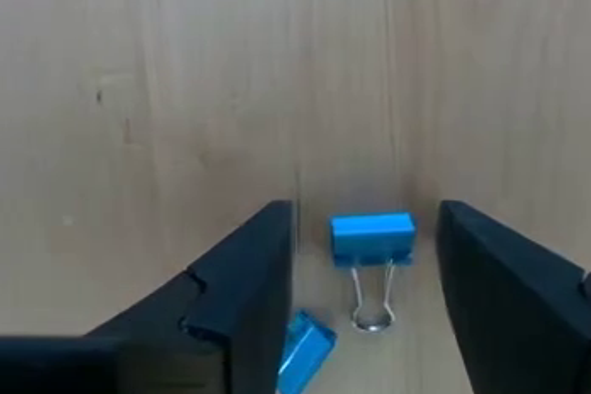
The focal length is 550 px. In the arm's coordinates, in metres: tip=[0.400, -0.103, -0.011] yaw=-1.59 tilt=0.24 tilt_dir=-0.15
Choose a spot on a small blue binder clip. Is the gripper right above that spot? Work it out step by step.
Small blue binder clip: at (372, 240)
Spot straight below the gripper: (351, 225)
Error right in the picture ≈ 0.004 m
Error up in the picture ≈ -0.001 m
Picture right, in the arm's axes = (cos(yaw), sin(yaw)) = (cos(-1.59), sin(-1.59)) = (-0.019, -1.000)
Picture up, in the arm's axes = (-sin(yaw), cos(yaw)) = (1.000, -0.019)
Move = error right · picture right + error up · picture up = 0.004 · (-0.019, -1.000) + (-0.001) · (1.000, -0.019) = (-0.001, -0.004) m
New position = tip + move = (0.400, -0.103) + (-0.001, -0.004) = (0.399, -0.107) m
Distance to move = √((-0.001)² + (-0.004)²) = 0.004 m
Lined up (within 0.02 m)? 0.004 < 0.02, so yes
